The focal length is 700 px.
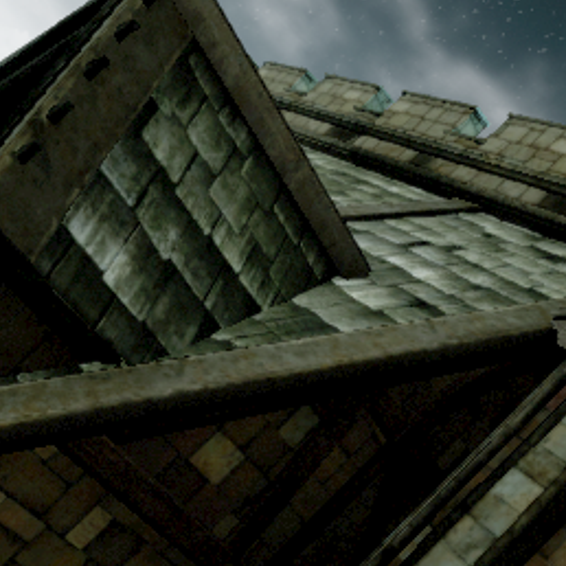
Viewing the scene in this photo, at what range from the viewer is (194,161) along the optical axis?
7272 millimetres

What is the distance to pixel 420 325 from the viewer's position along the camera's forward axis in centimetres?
829

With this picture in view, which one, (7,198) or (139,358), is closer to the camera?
(7,198)

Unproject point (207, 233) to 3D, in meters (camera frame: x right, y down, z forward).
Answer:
(-0.86, -0.55, 7.47)

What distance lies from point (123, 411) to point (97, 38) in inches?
130

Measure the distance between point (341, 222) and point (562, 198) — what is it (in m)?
5.40

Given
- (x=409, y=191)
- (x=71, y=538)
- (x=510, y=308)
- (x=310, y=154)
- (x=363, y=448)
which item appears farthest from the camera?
(x=310, y=154)

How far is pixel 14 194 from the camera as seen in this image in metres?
5.30

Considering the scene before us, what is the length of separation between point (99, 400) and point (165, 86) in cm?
318

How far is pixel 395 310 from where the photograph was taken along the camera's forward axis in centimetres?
893

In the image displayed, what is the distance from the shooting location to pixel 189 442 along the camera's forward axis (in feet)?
22.2

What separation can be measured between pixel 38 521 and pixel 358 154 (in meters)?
12.1

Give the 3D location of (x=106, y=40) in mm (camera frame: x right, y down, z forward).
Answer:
(-1625, -2217, 6085)

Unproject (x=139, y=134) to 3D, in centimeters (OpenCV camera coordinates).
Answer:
(-142, -145, 660)

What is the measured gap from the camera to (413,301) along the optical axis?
30.5ft

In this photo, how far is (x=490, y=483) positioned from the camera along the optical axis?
7757 millimetres

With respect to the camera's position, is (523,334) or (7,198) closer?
(7,198)

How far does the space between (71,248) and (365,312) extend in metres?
3.99

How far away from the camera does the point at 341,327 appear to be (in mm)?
8213

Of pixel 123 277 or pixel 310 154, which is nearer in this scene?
pixel 123 277

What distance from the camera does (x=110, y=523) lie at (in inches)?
259

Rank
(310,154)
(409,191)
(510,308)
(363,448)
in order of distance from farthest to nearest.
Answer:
(310,154) → (409,191) → (510,308) → (363,448)

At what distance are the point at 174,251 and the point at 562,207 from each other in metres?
8.24
